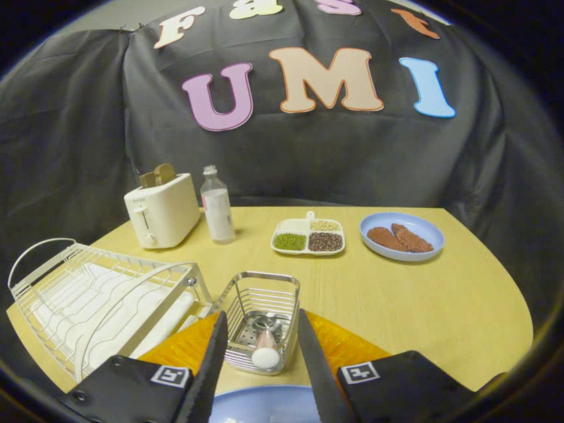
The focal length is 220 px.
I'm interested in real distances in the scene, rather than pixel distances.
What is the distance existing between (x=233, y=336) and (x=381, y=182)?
0.656m

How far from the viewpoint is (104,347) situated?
0.537ft

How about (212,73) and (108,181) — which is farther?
(108,181)

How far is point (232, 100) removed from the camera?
2.215 feet

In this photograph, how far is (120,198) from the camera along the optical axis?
80.4 cm

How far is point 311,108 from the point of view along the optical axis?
0.629 meters

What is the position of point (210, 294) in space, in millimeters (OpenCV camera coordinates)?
(-118, 158, 324)

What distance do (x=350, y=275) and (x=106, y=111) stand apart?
1192mm

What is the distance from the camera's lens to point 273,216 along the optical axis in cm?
60.7

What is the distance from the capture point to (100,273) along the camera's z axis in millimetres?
337

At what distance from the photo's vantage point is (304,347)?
10.2cm

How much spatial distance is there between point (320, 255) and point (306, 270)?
2.05 inches

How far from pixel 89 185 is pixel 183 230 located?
0.613 m

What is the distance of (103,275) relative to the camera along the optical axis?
33.3 cm

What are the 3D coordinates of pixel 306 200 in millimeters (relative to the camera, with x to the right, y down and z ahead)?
(88, -47, 765)

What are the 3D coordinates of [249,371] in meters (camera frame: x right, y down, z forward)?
(-0.032, 0.203, 0.176)

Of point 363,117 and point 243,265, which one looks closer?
point 243,265

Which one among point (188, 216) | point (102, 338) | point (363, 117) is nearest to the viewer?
point (102, 338)

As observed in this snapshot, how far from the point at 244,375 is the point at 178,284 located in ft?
0.504

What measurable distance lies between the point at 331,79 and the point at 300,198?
50.0cm

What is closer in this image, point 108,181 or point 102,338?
point 102,338

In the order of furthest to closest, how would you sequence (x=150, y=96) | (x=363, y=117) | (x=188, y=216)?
(x=150, y=96) → (x=363, y=117) → (x=188, y=216)

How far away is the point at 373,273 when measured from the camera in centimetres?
33.5
